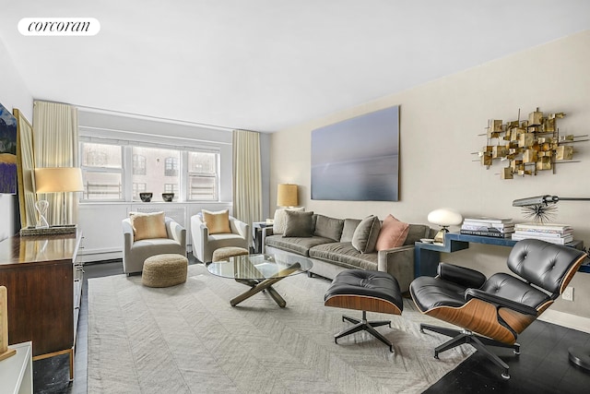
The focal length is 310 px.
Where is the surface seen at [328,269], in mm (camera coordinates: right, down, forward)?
(419, 908, 3846)

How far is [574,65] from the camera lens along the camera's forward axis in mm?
2574

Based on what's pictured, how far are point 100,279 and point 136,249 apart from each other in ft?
1.81

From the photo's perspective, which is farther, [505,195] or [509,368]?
[505,195]

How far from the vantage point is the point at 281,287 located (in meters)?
3.68

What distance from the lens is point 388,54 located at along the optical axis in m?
2.95

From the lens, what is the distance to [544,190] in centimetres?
274

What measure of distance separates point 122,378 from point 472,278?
2.58 meters

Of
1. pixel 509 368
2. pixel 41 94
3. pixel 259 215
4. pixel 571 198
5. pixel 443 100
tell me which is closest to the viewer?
pixel 509 368

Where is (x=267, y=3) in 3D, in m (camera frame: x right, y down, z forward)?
(-0.19, -1.36, 2.17)

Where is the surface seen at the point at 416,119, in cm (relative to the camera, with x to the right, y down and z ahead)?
(150, -96, 381)

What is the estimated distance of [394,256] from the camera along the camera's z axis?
3139mm

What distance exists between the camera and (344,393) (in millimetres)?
1741

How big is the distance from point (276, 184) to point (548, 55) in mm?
4719

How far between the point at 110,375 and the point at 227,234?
10.4ft

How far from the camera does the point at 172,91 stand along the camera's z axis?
397 cm

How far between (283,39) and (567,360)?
321cm

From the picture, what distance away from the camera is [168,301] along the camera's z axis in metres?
3.17

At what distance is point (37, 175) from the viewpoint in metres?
3.51

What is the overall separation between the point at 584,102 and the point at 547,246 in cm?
134

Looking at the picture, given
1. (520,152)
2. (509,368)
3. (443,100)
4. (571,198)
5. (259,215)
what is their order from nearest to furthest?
(509,368), (571,198), (520,152), (443,100), (259,215)

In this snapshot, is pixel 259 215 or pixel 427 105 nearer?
pixel 427 105

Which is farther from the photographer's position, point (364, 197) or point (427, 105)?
point (364, 197)
